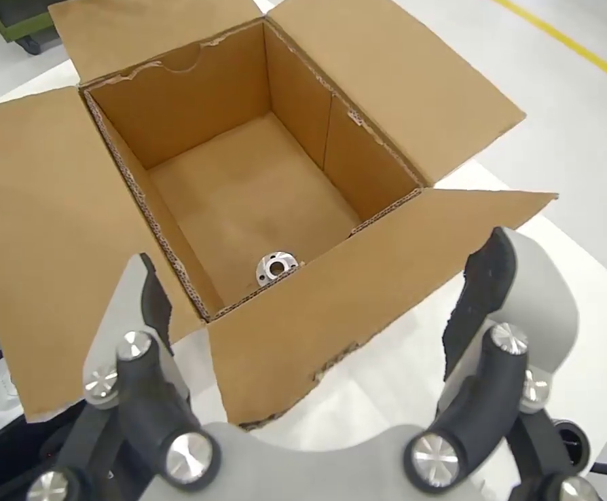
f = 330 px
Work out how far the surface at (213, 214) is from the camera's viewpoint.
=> 457 millimetres
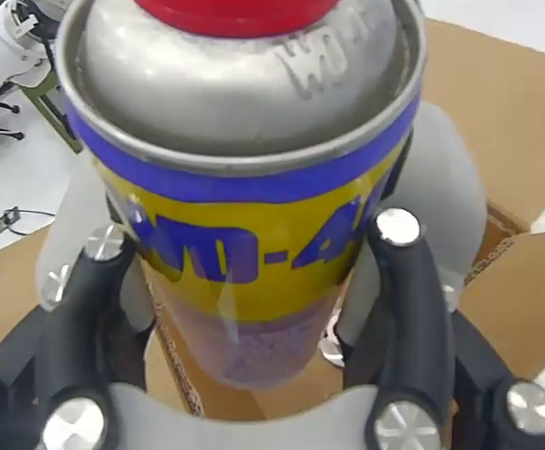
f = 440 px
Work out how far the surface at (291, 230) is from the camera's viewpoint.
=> 77 millimetres
